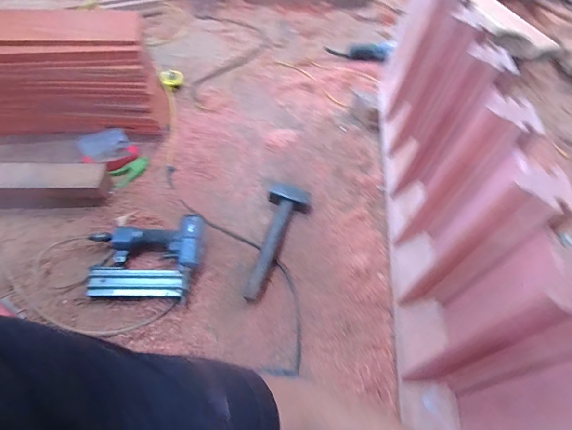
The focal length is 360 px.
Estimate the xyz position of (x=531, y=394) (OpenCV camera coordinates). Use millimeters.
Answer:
(280, 204, 406)

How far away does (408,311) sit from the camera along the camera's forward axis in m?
0.692

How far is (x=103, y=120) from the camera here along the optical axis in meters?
1.024

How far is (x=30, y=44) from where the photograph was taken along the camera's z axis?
0.869 metres

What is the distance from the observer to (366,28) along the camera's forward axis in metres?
1.600

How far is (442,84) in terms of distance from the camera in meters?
0.727

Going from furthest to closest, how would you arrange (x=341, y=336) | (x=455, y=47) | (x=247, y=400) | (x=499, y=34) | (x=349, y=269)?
(x=499, y=34) → (x=349, y=269) → (x=341, y=336) → (x=455, y=47) → (x=247, y=400)

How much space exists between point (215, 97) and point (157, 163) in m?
0.352

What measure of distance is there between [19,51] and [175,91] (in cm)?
44.9

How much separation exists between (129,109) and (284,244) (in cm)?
59.3

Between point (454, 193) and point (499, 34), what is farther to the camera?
point (499, 34)

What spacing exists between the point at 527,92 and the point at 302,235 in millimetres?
1103

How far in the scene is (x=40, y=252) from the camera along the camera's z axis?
0.832 meters

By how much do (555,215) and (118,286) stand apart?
31.25 inches

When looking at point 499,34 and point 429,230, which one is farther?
point 499,34

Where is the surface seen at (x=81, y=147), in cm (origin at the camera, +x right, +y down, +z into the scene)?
(-60.2, -19.7, 104.6)

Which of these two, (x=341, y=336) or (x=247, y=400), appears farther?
(x=341, y=336)

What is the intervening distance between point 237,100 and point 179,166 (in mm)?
356

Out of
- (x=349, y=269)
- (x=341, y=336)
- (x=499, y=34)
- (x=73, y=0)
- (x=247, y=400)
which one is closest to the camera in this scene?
(x=247, y=400)

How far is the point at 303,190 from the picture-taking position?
3.356 ft

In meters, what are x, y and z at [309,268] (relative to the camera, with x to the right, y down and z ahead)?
(0.057, 0.131, 0.869)

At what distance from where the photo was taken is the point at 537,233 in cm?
42.3

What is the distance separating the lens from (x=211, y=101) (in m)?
1.224
